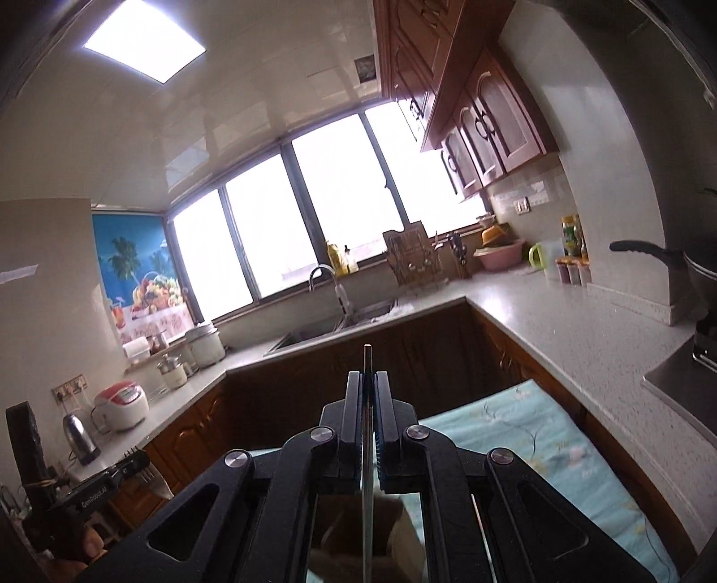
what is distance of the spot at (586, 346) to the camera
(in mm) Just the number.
428

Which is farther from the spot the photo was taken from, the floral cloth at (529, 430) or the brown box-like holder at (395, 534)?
floral cloth

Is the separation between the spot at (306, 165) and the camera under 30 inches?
No

